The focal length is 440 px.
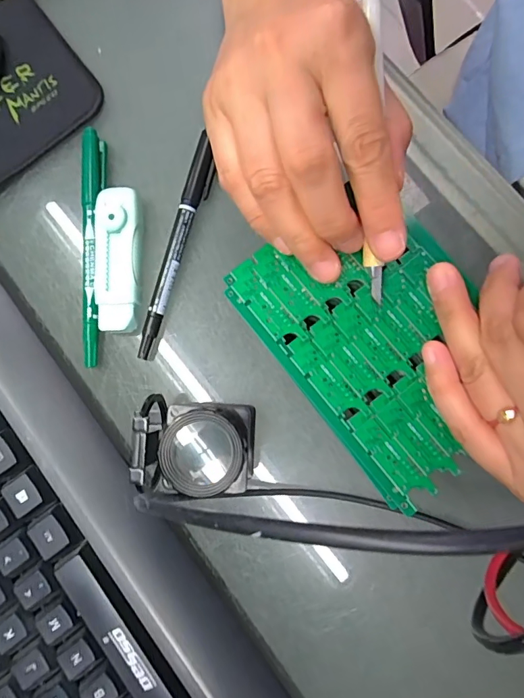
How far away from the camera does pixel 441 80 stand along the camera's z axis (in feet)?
1.603

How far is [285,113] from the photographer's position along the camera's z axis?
0.159m

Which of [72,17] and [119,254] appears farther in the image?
[72,17]

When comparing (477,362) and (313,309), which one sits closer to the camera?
(477,362)

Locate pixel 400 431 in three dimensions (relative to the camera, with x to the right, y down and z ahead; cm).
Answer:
(6.1, 3.7, 19.4)

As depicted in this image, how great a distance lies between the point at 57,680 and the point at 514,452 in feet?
0.756

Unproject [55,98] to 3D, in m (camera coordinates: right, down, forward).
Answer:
(-0.131, -0.158, 0.277)

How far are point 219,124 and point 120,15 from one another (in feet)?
0.553

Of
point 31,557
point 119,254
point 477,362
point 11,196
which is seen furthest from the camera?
point 11,196

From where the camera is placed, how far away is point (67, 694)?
0.682 ft

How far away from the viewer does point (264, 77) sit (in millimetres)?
163

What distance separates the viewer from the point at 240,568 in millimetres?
242

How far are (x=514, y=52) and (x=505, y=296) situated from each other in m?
0.141

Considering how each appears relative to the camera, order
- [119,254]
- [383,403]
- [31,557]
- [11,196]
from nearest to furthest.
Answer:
[383,403]
[31,557]
[119,254]
[11,196]

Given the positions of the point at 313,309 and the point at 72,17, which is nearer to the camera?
the point at 313,309

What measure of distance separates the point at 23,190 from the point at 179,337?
0.449 ft

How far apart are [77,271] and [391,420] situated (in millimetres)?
199

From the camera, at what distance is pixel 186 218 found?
252mm

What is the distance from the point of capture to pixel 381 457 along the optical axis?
0.193 meters

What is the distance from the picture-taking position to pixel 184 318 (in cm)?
25.8

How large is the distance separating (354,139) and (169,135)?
153 mm

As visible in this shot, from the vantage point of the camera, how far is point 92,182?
26.0cm

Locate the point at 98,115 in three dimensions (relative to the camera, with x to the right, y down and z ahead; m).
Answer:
(-0.102, -0.146, 0.274)
